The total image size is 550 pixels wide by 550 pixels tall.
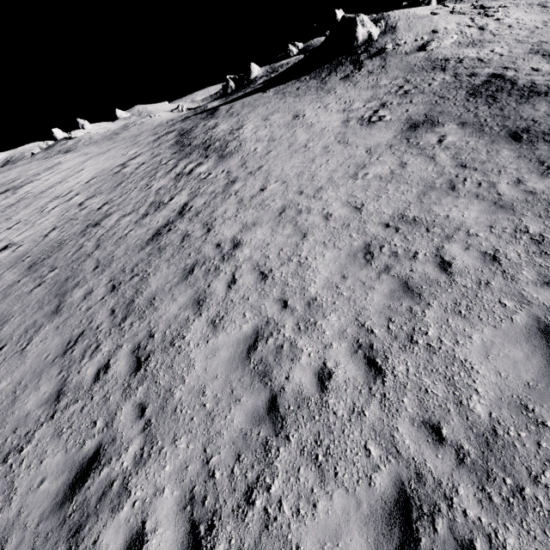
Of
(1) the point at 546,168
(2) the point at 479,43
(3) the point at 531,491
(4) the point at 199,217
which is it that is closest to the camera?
(3) the point at 531,491

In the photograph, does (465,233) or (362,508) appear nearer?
(362,508)

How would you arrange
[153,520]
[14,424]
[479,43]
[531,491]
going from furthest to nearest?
1. [479,43]
2. [14,424]
3. [153,520]
4. [531,491]

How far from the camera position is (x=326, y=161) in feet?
42.4

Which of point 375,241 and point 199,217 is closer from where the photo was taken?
point 375,241

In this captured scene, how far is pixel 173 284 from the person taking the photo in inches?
364

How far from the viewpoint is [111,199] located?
16.8 metres

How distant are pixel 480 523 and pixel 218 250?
29.4ft

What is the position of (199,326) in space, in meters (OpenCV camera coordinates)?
(-2.06, 1.40, 7.54)

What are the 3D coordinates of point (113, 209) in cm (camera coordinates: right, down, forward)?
(-921, -374, 1564)

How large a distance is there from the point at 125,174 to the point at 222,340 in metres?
18.4

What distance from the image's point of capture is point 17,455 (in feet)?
20.0

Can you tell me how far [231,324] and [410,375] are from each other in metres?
4.30

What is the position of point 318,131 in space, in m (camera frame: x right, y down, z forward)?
(2.53, -8.38, 16.02)

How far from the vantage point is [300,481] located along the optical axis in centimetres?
441

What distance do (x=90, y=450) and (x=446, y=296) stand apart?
836 centimetres

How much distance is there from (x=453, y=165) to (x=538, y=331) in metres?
7.12

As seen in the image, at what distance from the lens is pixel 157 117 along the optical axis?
4294 centimetres

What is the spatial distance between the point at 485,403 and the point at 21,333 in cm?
1323

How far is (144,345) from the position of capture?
24.8 ft

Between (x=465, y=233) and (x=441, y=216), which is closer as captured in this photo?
(x=465, y=233)

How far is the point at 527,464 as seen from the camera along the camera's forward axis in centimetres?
387

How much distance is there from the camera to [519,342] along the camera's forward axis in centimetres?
509
